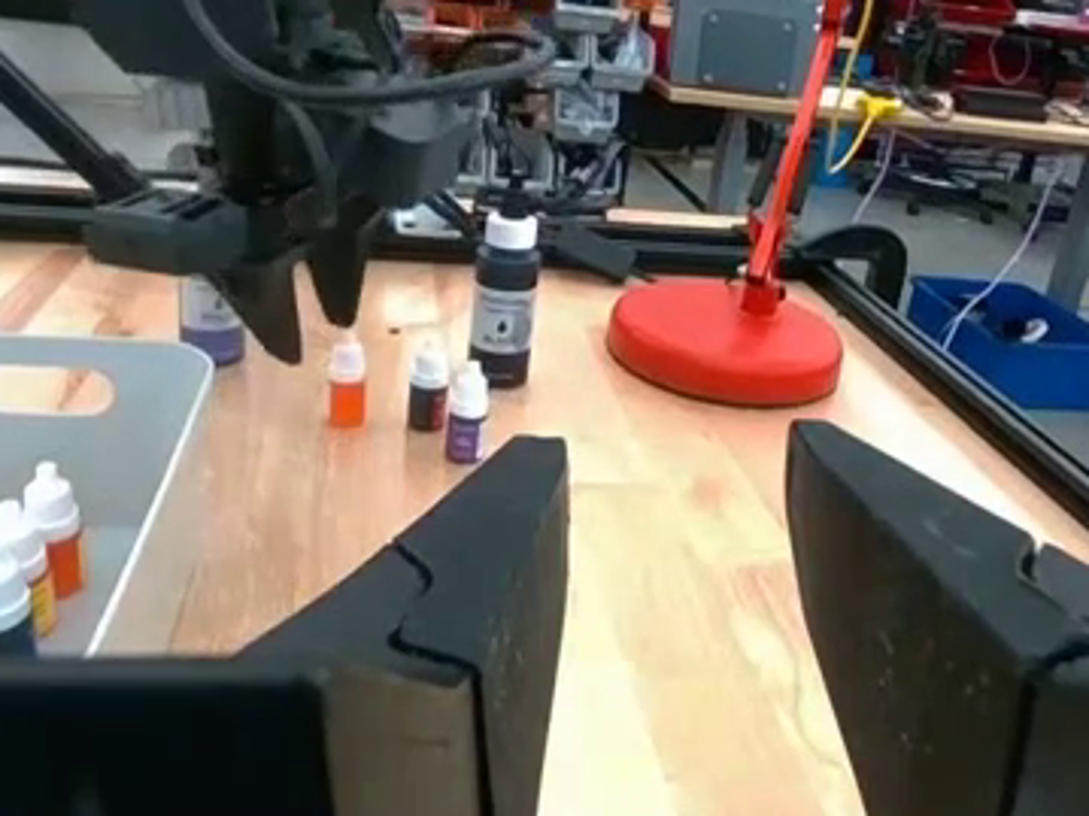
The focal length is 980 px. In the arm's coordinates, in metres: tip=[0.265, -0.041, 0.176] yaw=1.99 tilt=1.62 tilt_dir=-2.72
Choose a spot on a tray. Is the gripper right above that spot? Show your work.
Tray: at (128, 395)
Spot straight below the gripper: below the image
Error right in the image ≈ -0.172 m
Error up in the image ≈ 0.244 m
Image right, in the arm's axes = (cos(yaw), sin(yaw)) = (cos(1.99), sin(1.99)) = (-0.407, 0.913)
Image up, in the arm's axes = (-sin(yaw), cos(yaw)) = (-0.913, -0.407)
Move = error right × image right + error up × image up = -0.172 × (-0.407, 0.913) + 0.244 × (-0.913, -0.407) = (-0.153, -0.256) m
Target = tip + move = (0.265, -0.041) + (-0.153, -0.256) = (0.112, -0.297) m
Distance to move = √((-0.153)² + (-0.256)²) = 0.298 m
Lined up (within 0.02 m)? 0.298 ≥ 0.02, so no
